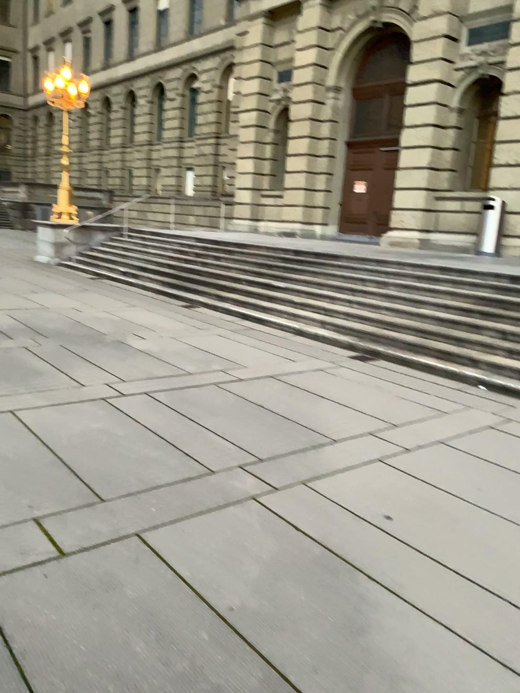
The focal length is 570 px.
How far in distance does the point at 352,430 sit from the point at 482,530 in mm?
1581

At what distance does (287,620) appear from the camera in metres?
2.35

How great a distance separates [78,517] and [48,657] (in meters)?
1.01

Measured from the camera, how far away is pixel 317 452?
165 inches

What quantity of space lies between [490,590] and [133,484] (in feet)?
6.55

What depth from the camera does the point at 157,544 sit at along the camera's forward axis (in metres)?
2.81

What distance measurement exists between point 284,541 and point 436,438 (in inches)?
86.6

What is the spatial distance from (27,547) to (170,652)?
0.98 metres

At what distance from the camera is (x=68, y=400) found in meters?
4.75

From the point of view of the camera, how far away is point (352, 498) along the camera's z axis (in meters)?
3.50

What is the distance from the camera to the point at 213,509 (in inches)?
127

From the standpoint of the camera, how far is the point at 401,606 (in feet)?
8.20

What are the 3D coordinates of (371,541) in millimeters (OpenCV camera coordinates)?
(589, 1065, 3021)

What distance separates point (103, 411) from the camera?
4.61 m

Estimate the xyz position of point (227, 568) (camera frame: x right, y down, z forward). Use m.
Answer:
(-0.15, 1.06, 2.66)

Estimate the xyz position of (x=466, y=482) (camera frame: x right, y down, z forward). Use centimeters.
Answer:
(140, 97, 389)

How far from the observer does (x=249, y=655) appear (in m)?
2.13
